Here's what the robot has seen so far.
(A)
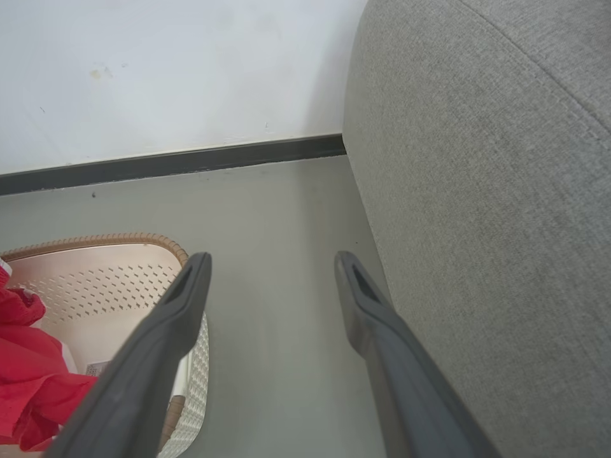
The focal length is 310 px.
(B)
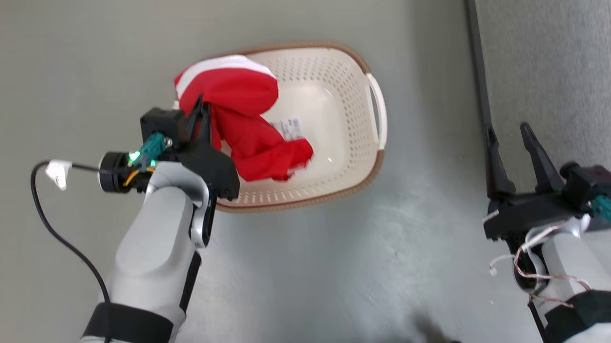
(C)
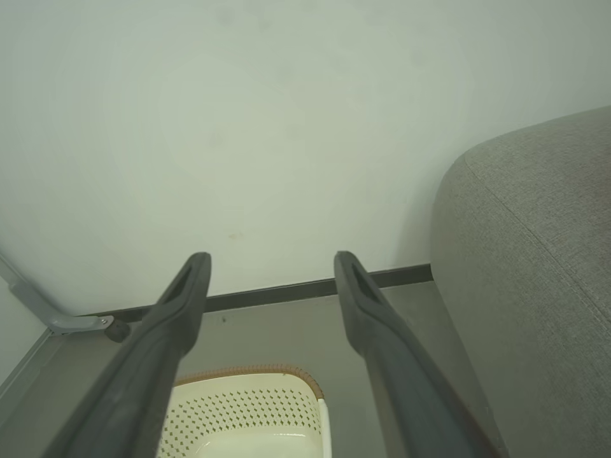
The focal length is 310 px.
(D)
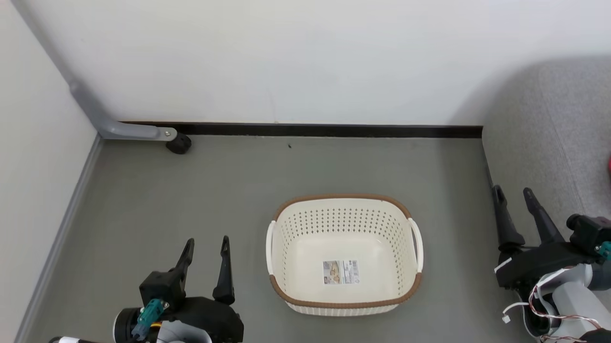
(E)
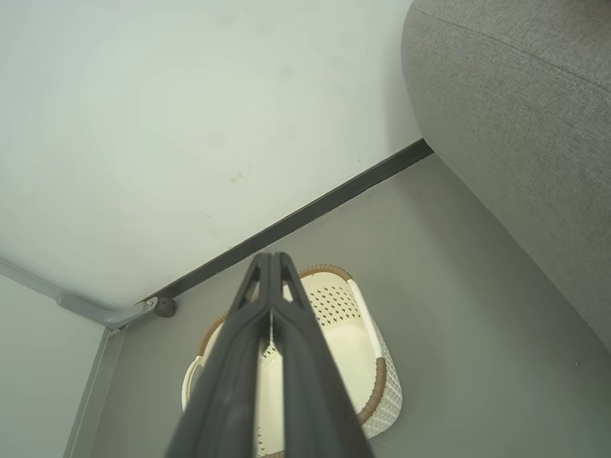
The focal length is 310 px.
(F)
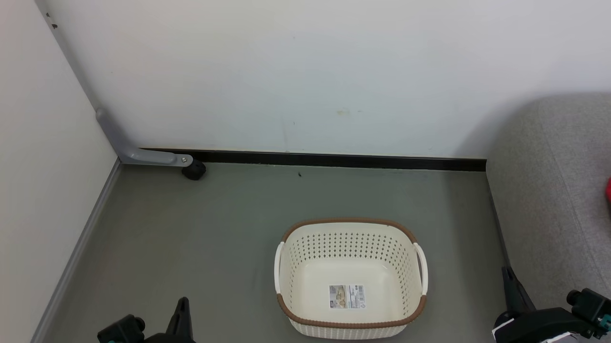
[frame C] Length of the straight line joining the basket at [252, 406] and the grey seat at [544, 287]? 44 cm.
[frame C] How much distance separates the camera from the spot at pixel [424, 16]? 44 cm.
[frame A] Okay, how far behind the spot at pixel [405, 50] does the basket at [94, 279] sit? 11 cm.
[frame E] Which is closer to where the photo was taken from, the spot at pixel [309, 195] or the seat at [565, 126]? The seat at [565, 126].
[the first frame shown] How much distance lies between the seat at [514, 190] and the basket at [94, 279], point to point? 44 cm.
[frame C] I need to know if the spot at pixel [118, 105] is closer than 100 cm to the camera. Yes.
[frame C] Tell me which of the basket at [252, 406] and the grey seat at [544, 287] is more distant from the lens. The basket.
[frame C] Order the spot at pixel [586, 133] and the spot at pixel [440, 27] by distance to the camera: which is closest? The spot at pixel [586, 133].
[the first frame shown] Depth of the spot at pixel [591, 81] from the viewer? 15 cm.
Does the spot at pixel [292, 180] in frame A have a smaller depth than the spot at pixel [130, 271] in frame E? Yes.
